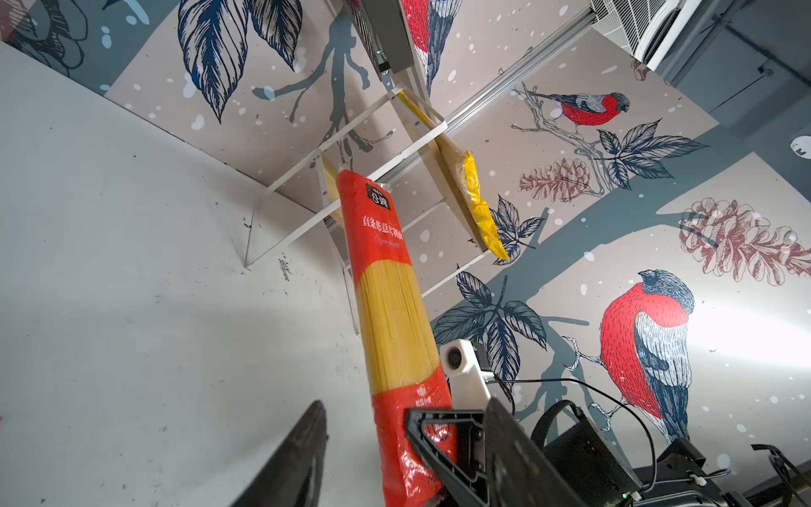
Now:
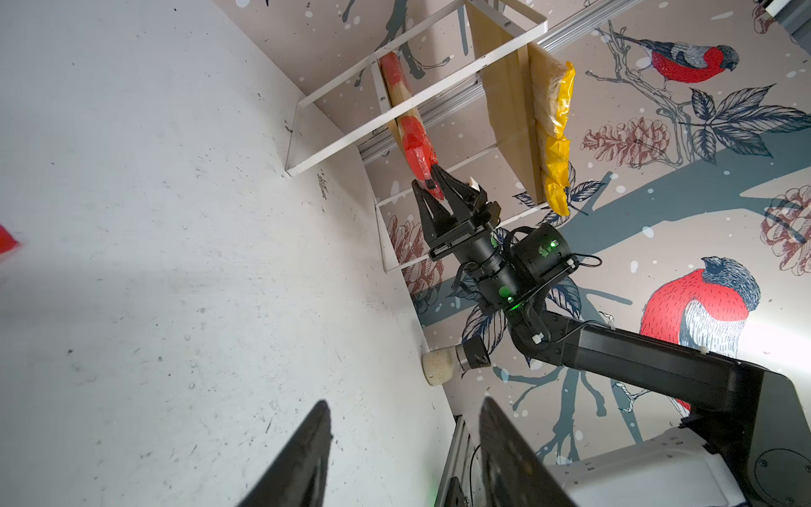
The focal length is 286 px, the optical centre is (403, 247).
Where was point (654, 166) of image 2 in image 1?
[582, 198]
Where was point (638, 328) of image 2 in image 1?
[599, 347]
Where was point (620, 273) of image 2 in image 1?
[573, 297]
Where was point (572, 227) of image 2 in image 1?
[524, 262]
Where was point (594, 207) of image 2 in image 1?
[539, 240]
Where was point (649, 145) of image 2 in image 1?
[574, 180]
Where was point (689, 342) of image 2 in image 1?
[646, 352]
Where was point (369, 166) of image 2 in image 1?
[334, 232]
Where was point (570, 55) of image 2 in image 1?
[496, 113]
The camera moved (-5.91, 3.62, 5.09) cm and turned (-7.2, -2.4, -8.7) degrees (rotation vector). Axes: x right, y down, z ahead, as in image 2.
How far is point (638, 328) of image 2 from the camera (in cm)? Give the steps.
In image 1: (599, 347)
Lens distortion: small
Without the rotation = (599, 347) rotated by (7.2, 2.4, 8.7) degrees = (594, 339)
Parallax in x = 594 - 638 = -44 px
Pixels from centre = 594 - 403 = 191 px
Depth = (focal length · move right - pixels from centre · move ahead) / parallax = (286 · (-5.91) - 191 · 5.09) / (-44) = (-1690.26 - 972.19) / (-44) = -2662.45 / (-44) = 60.5 cm
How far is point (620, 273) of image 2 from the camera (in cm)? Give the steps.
In image 1: (573, 297)
Lens distortion: small
Without the rotation = (573, 297) rotated by (7.2, 2.4, 8.7) degrees = (579, 288)
Parallax in x = 579 - 620 = -41 px
Pixels from centre = 579 - 403 = 176 px
Depth = (focal length · move right - pixels from centre · move ahead) / parallax = (286 · (-5.91) - 176 · 5.09) / (-41) = (-1690.26 - 895.84) / (-41) = -2586.1 / (-41) = 63.1 cm
